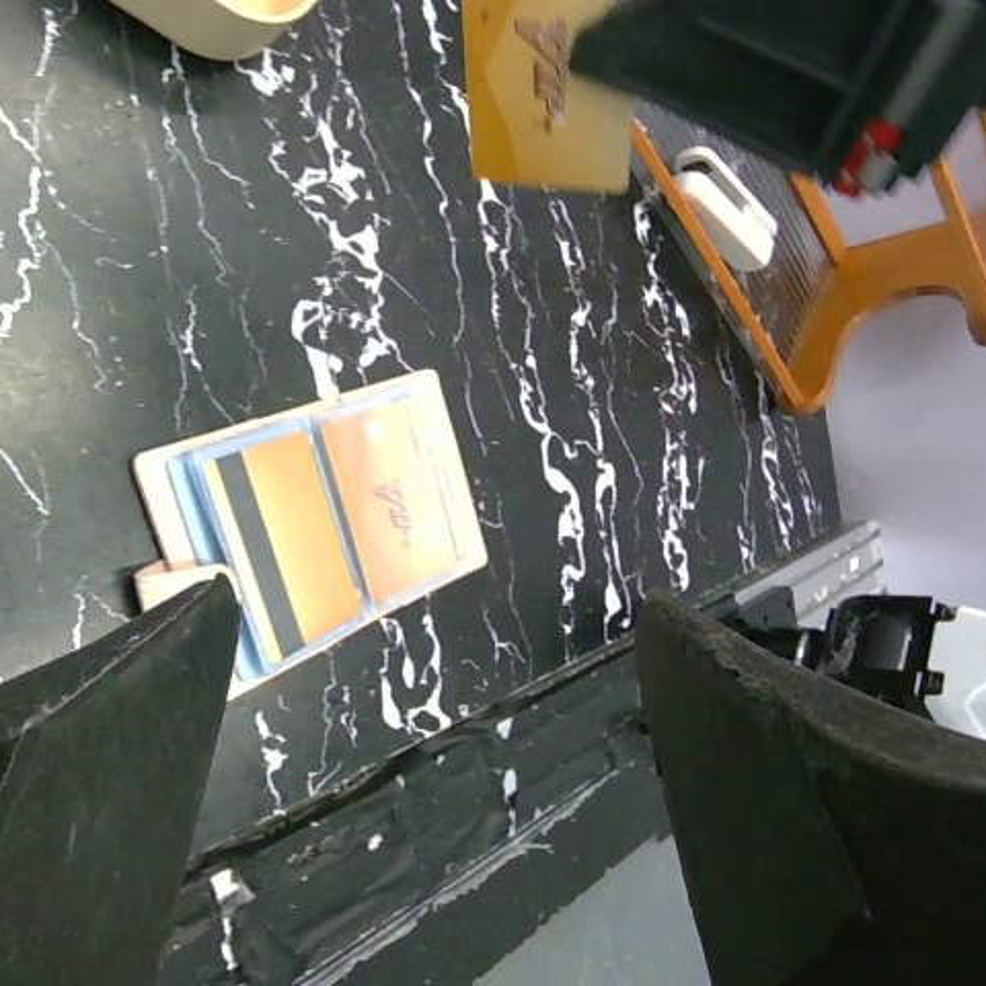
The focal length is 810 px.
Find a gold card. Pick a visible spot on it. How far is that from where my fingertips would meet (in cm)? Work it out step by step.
Where the fingertips would meet: pixel (431, 601), depth: about 14.9 cm
Gold card: pixel (549, 128), depth: about 25.5 cm
Forward = object depth - fingertip depth = 25.5 - 14.9 = 10.6 cm
Right of the fingertips: about 3.6 cm
Down from the fingertips: about -13.7 cm
Distance = sqrt(forward^2 + right^2 + down^2) = sqrt(10.6^2 + 3.6^2 + (-13.7)^2) = 17.7 cm
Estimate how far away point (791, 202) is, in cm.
67.3
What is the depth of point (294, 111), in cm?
36.6
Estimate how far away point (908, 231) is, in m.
0.671
